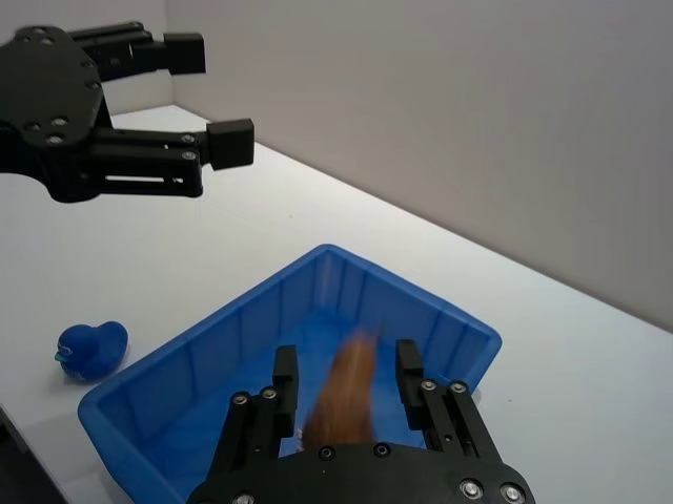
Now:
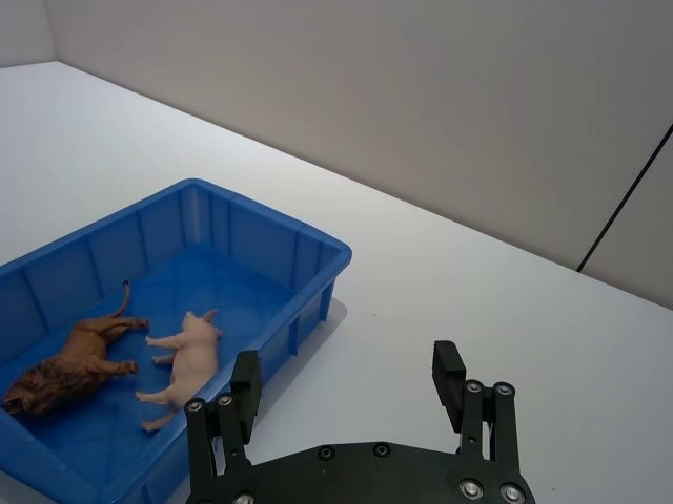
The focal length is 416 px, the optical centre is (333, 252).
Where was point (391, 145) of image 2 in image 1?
[512, 207]
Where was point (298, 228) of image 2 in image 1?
[440, 307]
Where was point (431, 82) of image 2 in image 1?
[566, 147]
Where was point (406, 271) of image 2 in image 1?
[536, 349]
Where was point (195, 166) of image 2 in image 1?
[306, 217]
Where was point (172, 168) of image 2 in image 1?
[287, 219]
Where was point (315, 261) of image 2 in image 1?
[456, 342]
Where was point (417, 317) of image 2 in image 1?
[558, 407]
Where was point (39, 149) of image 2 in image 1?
hidden
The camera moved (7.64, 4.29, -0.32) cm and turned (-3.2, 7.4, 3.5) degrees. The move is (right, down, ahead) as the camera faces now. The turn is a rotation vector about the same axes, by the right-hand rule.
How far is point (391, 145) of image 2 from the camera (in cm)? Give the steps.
Match in image 1: (512, 207)
Lens distortion: small
With the camera's turn undone = (512, 207) rotated by (3.2, -7.4, -3.5) degrees = (449, 177)
Disparity in x = 449 − 391 = 58 px
Pixels from centre = 449 − 333 = 116 px
Depth = (focal length × move right − pixels from centre × move ahead) / disparity = (416 × 7.64 − 116 × (-0.32)) / 58 = (3178.24 − (-37.12)) / 58 = 3215.36 / 58 = 55.4 cm
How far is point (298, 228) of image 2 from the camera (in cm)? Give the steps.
Match in image 1: (440, 307)
Lens distortion: small
With the camera's turn undone = (440, 307) rotated by (3.2, -7.4, -3.5) degrees = (386, 278)
Disparity in x = 386 − 298 = 88 px
Pixels from centre = 386 − 333 = 53 px
Depth = (focal length × move right − pixels from centre × move ahead) / disparity = (416 × 7.64 − 53 × (-0.32)) / 88 = (3178.24 − (-16.96)) / 88 = 3195.2 / 88 = 36.3 cm
